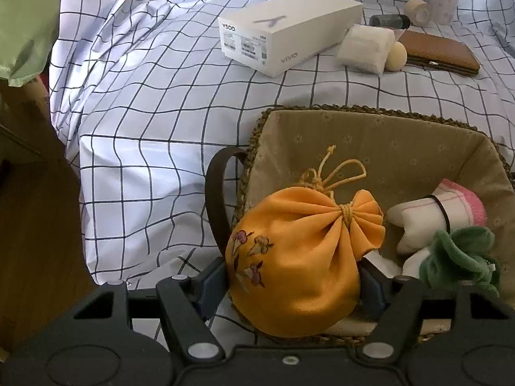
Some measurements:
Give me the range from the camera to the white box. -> 284 mm
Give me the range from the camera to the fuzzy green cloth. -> 165 mm
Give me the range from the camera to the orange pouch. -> 120 mm
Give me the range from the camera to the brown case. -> 319 mm
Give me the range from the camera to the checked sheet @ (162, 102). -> 294 mm
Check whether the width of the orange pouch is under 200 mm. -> yes
